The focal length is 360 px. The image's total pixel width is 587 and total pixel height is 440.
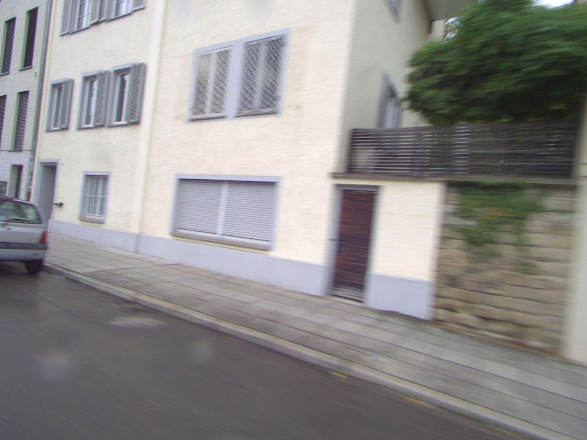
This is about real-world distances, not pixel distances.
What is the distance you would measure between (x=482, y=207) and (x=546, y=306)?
176 centimetres

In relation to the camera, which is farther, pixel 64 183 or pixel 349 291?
pixel 64 183

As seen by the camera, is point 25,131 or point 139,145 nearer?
point 139,145

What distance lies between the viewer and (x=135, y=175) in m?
10.8

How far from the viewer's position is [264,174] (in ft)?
28.0

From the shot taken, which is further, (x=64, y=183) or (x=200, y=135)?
(x=64, y=183)

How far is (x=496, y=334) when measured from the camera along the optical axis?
6057 millimetres

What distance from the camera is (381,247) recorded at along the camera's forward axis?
7.11 m

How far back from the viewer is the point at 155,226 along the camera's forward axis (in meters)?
10.3

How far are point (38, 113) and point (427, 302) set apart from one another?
49.8ft

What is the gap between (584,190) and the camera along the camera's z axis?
5.75 m

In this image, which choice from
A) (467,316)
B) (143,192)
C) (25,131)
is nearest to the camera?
(467,316)

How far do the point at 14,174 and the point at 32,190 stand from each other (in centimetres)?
166

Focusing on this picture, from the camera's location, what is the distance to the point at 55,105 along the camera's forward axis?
13.7m

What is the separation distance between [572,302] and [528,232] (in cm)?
116

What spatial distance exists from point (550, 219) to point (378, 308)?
3.11 m

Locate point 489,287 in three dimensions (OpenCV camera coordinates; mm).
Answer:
(3242, 1078, 6148)

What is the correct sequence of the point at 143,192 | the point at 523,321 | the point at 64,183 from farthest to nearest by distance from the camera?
the point at 64,183
the point at 143,192
the point at 523,321

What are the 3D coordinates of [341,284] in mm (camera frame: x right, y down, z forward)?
(994, 1307, 7650)

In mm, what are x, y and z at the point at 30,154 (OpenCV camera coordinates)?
(-10218, -2465, 13628)

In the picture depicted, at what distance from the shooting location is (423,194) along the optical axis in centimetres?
682

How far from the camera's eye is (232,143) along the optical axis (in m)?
9.10

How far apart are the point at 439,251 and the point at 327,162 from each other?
2.80 m
